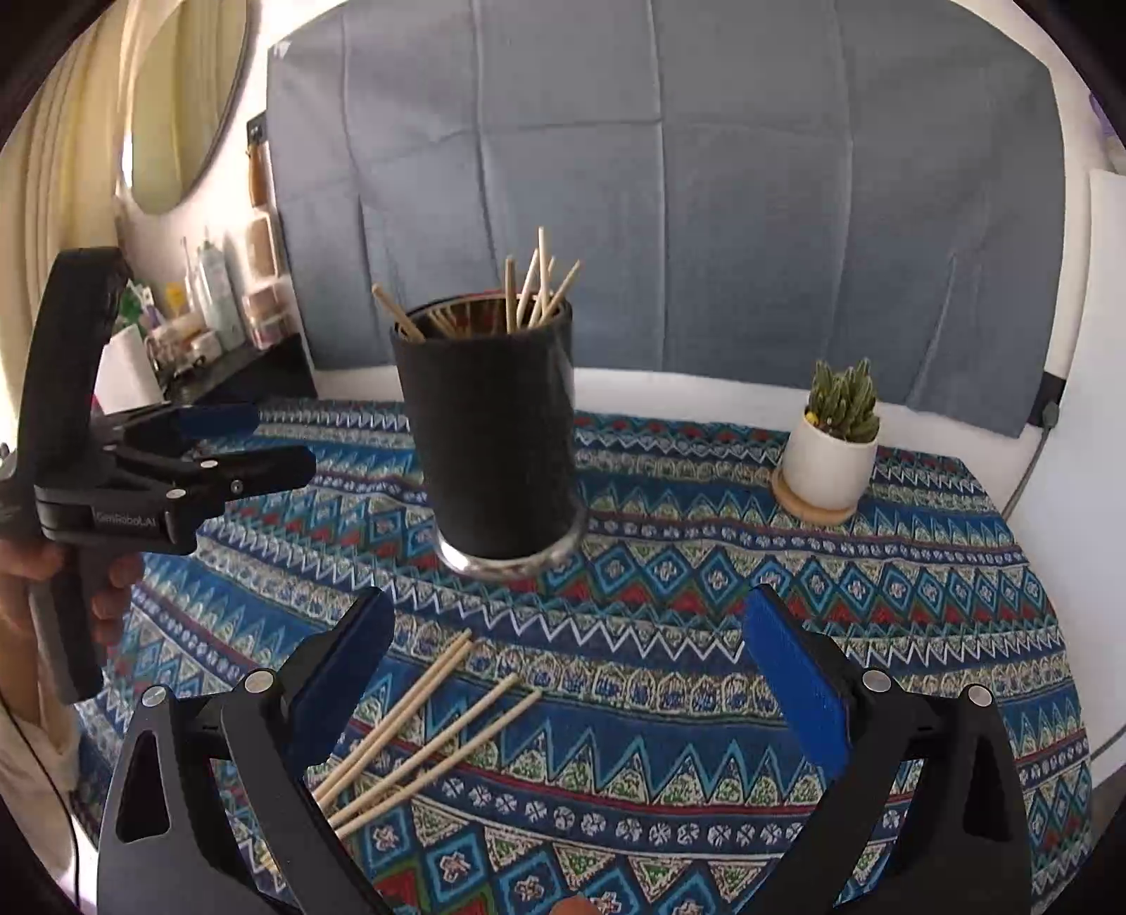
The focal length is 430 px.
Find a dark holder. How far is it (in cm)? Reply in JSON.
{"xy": [490, 402], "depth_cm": 21.5}
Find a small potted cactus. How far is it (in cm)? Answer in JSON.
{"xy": [830, 449], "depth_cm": 27.3}
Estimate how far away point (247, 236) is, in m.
0.504
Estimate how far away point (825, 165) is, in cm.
30.8
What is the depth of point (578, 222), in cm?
42.8
